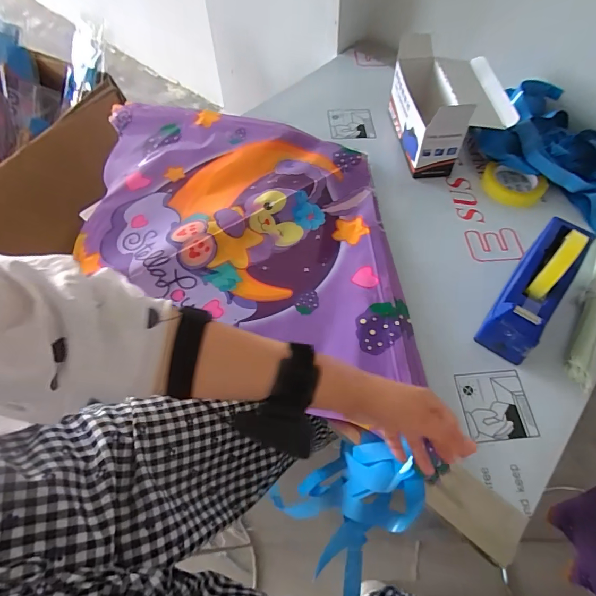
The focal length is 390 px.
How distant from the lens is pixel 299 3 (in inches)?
44.40

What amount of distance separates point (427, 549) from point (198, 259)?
0.796 meters

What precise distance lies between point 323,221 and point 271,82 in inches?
41.65

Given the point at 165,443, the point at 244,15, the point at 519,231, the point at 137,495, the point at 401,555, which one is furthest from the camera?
the point at 244,15

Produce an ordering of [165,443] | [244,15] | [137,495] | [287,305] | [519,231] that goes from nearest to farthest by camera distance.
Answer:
1. [137,495]
2. [165,443]
3. [287,305]
4. [519,231]
5. [244,15]

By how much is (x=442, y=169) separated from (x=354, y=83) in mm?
314

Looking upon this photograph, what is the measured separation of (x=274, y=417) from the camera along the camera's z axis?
1.115 ft

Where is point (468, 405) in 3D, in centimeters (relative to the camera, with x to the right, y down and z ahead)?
(23.0, 14.5, 49.7)

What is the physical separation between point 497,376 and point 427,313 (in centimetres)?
33.6

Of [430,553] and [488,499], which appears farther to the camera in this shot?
[430,553]

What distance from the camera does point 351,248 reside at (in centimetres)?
64.1

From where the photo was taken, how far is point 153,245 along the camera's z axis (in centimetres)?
64.5

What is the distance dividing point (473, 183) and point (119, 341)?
2.200 feet

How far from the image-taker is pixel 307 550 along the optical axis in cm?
81.6

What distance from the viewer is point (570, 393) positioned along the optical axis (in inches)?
19.53

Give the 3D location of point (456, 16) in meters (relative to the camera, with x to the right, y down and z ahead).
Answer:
(0.308, -0.539, 0.749)

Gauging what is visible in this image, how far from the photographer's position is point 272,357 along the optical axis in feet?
1.093

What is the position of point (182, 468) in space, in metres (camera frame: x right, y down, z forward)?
(-0.132, 0.200, 0.463)

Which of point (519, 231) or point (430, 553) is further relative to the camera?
point (430, 553)

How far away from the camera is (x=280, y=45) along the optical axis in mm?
1342

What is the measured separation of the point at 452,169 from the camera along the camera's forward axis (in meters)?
0.733

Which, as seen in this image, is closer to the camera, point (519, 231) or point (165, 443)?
point (165, 443)

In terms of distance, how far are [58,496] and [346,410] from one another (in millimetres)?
255
